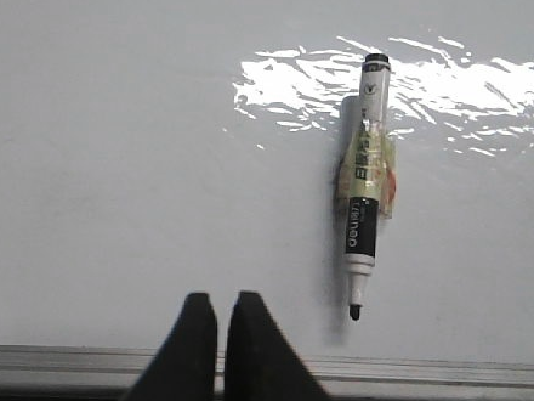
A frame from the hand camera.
The left/right displacement of the black-and-white marker at <361, 191> relative to the tool tip is 69mm to the right.
Along the gripper's pointing direction, the black-and-white marker at <361, 191> lies ahead of the fingertips by 169mm.
